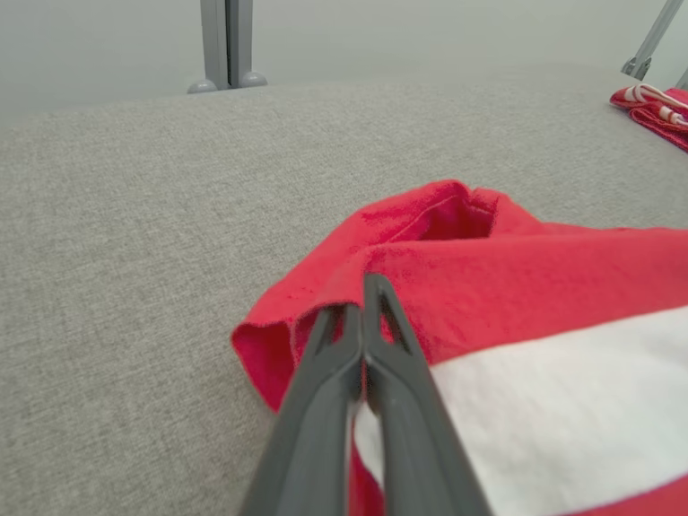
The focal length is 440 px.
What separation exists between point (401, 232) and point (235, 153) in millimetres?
131

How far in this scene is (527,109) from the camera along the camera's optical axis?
349mm

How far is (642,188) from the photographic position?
0.911 feet

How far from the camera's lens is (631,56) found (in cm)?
101.4

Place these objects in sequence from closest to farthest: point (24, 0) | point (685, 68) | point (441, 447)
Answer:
point (441, 447) < point (24, 0) < point (685, 68)

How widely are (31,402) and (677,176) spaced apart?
0.388m

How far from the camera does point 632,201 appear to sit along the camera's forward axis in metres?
0.264

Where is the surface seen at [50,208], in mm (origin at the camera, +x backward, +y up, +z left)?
(-195, 21, 126)

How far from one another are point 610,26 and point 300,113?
3.143ft

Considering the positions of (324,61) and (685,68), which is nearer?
(324,61)

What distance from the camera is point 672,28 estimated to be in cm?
94.4

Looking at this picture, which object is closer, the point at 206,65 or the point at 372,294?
the point at 372,294

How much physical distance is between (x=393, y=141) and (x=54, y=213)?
0.600 ft

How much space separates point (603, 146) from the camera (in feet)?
1.029

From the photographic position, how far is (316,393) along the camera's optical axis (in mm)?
71

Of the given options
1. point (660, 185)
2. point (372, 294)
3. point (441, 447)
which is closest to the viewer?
point (441, 447)

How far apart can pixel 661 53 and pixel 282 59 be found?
37.20 inches

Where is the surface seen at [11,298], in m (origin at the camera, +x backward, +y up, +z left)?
(-0.158, -0.014, 0.116)

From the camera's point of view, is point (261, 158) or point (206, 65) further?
point (206, 65)

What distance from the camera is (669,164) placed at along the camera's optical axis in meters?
0.312

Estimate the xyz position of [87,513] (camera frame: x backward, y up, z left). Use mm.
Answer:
(-116, -66, 66)

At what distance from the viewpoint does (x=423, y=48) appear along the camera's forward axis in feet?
2.378

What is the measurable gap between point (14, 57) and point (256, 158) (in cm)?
40.1
